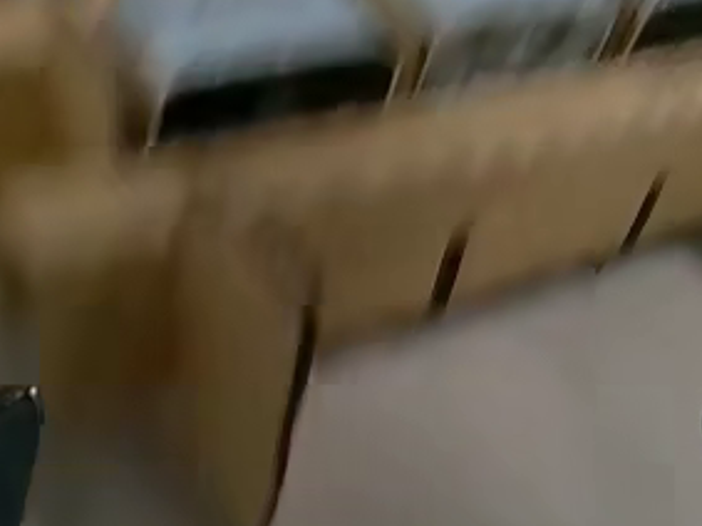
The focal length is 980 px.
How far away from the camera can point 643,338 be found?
7.00 inches

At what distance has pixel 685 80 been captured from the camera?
0.584 ft

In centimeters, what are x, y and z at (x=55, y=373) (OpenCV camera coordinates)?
(-4.1, 1.5, 13.2)

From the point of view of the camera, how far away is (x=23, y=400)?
0.10m

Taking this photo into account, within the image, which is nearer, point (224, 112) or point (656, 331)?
point (224, 112)

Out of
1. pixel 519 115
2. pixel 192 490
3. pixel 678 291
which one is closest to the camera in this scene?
pixel 192 490

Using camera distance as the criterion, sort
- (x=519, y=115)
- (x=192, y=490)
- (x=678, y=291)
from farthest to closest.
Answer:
(x=678, y=291), (x=519, y=115), (x=192, y=490)

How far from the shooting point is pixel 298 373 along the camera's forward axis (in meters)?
0.11

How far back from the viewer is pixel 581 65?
172 mm

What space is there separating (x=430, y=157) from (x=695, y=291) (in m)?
0.07

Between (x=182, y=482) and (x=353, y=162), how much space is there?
5.1cm

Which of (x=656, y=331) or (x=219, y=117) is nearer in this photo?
(x=219, y=117)

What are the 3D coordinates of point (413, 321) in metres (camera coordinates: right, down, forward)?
(0.010, 0.010, 0.168)

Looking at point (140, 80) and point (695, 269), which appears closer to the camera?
point (140, 80)

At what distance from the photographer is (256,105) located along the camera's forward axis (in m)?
0.14

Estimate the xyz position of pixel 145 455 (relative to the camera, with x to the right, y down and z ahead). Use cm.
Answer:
(-2.9, 2.7, 13.5)

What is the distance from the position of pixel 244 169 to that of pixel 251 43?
19 mm

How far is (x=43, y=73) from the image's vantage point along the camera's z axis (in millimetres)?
150

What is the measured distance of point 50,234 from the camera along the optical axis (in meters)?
0.12

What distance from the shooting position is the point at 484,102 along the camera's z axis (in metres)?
0.16

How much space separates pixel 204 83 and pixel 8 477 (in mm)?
65

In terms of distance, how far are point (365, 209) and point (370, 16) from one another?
2.9 centimetres

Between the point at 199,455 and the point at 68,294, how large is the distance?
1.18 inches
